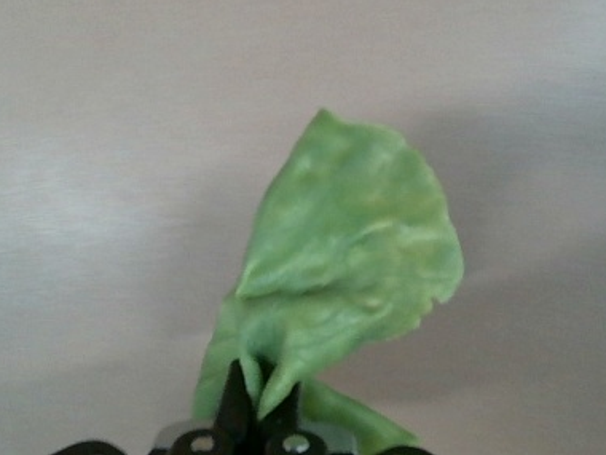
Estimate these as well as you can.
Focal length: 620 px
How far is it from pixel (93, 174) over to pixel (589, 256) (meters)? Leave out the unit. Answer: 0.176
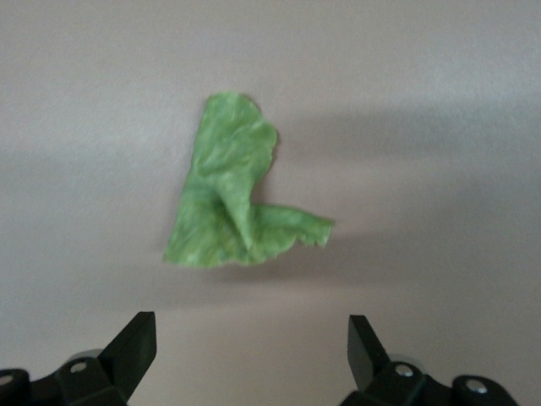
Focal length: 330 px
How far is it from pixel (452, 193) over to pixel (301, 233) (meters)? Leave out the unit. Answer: 0.105
